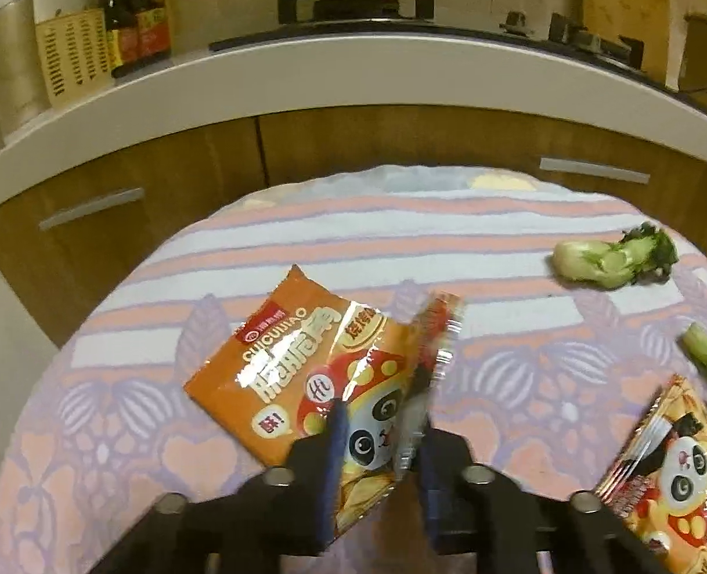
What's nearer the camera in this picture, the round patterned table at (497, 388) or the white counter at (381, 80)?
round patterned table
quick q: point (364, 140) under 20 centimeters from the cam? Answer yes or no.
no
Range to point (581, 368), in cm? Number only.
13.5
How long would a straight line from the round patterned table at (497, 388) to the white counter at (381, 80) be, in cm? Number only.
20.4
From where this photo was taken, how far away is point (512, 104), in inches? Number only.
8.9
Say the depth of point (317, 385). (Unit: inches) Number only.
5.0
